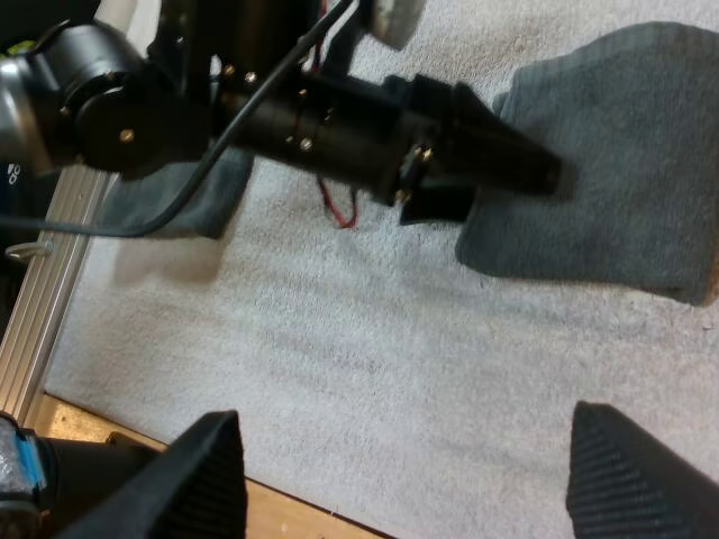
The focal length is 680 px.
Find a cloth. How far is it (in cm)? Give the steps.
Position in the image: (622, 107)
Edge pixels: (583, 280), (618, 32)
Apparent size = sqrt((618 - 583)^2 + (280 - 32)^2) = 250 px
Real size ≈ 12.8 cm
Distance = focal length * real size / apparent size = 680 * 12.8 / 250 = 34.8 cm
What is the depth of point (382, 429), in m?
0.403
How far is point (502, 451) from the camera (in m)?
0.358
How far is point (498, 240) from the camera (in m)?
0.375
